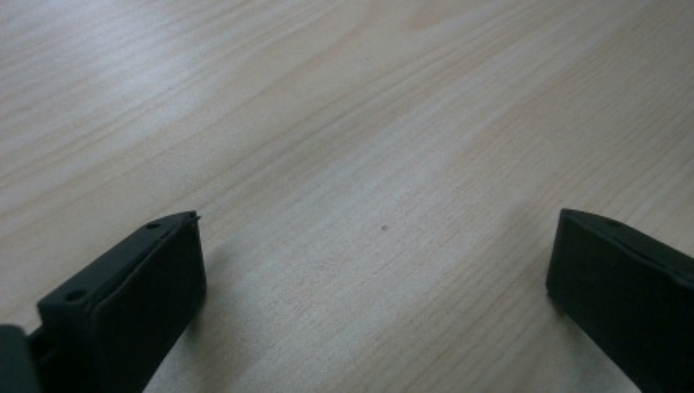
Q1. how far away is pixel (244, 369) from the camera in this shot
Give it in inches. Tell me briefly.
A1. Pixel (244, 369) lies at roughly 3.5in from the camera.

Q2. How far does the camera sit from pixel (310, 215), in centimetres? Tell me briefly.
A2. The range from the camera to pixel (310, 215) is 10.9cm.

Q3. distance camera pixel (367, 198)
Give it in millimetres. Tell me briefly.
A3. Pixel (367, 198) appears at a camera distance of 112mm.

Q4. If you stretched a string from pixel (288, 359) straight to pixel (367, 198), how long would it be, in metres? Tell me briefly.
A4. In the real scene, pixel (288, 359) and pixel (367, 198) are separated by 0.051m, point to point.

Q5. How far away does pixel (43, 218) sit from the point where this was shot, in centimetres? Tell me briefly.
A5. Relative to the camera, pixel (43, 218) sits at a depth of 10.7cm.

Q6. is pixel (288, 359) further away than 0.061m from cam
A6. yes

